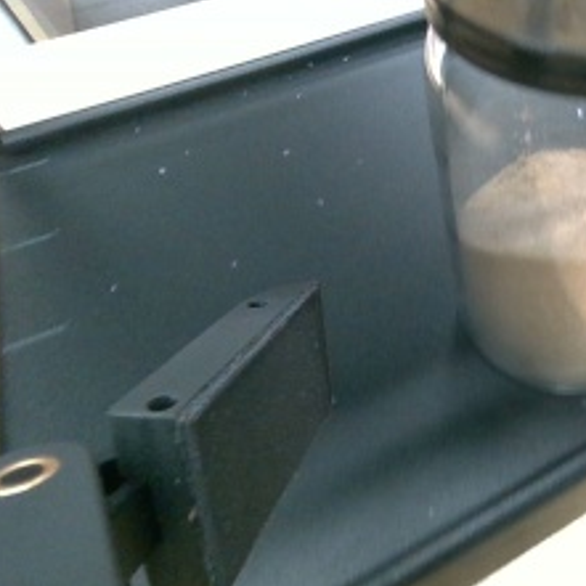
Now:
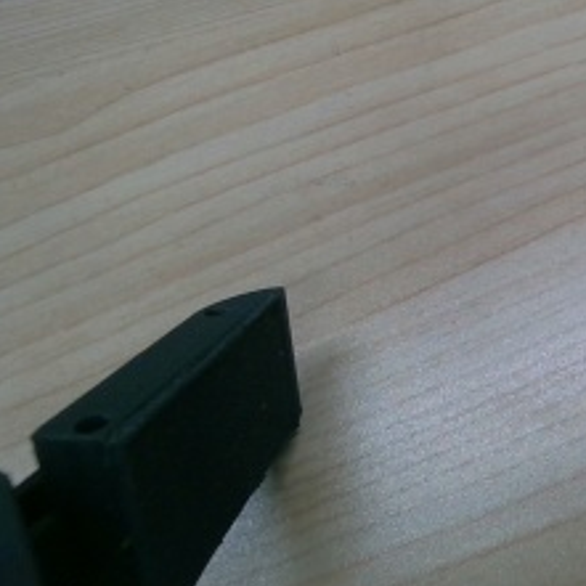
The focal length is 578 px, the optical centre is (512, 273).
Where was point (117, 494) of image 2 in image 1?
on the gripper
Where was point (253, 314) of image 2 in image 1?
on the gripper
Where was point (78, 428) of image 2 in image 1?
on the gripper
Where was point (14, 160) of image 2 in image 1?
out of view
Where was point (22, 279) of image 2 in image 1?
out of view
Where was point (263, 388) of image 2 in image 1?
on the gripper
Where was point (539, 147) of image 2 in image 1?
out of view
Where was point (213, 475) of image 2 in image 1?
on the gripper
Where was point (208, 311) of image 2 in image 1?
on the gripper
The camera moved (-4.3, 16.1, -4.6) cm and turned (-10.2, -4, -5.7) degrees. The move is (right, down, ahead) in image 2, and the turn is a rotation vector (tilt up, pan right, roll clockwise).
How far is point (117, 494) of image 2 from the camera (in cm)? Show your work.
Same point in image 1: it moves with the camera, so can't triangulate
Estimated depth: about 5.3 cm
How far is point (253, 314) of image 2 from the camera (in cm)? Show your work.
Same point in image 1: it moves with the camera, so can't triangulate
Estimated depth: about 7.5 cm
